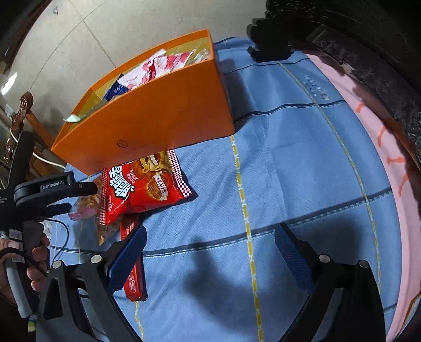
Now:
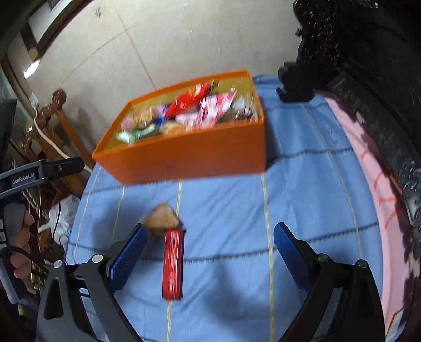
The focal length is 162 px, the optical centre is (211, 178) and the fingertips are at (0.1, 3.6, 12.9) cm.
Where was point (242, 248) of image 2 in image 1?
[212, 233]
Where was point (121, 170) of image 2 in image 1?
[79, 158]
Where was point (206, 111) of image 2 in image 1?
[154, 72]
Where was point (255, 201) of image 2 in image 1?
[224, 170]
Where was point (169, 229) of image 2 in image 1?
[125, 214]
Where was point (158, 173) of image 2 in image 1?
[114, 153]
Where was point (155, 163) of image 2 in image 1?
[106, 141]
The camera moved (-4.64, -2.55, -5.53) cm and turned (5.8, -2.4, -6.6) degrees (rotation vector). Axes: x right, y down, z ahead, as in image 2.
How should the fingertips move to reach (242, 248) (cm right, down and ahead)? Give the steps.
In image 1: (212, 233)
Lens distortion: too large to triangulate
Depth by eye ~ 21.8 cm
Right of the camera ~ 4.5 cm
Down from the camera ~ 10.2 cm
From the fingertips = (right, down, depth) - fingertips = (4.5, 10.2, 21.8) - (0.1, 3.6, 12.9) = (4.4, 6.6, 8.9) cm
Between the fingers? no
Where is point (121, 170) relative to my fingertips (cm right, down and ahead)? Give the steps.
In image 1: (79, 158)
Lens distortion: too large to triangulate
Depth by eye ~ 30.4 cm
Right of the camera ~ -18.9 cm
Down from the camera ~ -1.7 cm
From the fingertips = (right, down, depth) - fingertips = (-18.9, -1.7, 30.4) - (0.1, 3.6, 12.9) = (-19.0, -5.3, 17.5) cm
Between the fingers? no
